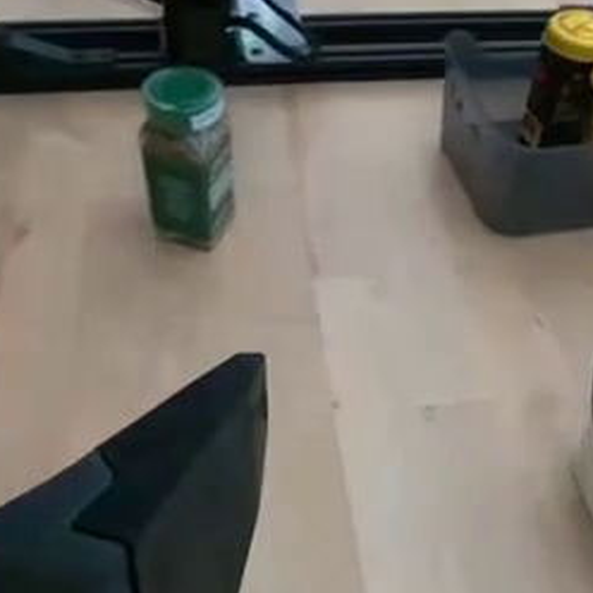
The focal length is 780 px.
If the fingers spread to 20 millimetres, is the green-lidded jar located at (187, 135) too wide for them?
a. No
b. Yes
b
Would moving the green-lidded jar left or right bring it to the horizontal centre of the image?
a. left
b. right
b
